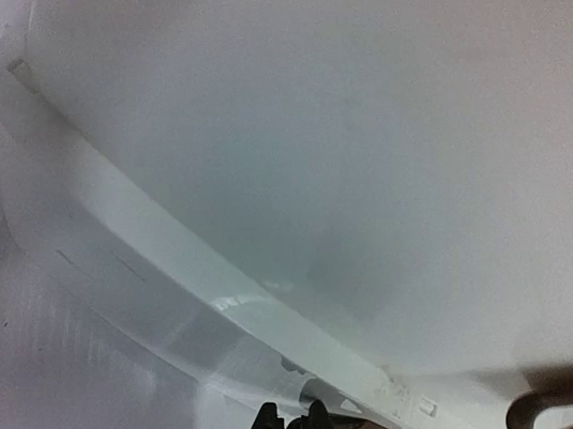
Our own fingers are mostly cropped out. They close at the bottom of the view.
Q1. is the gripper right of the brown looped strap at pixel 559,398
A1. no

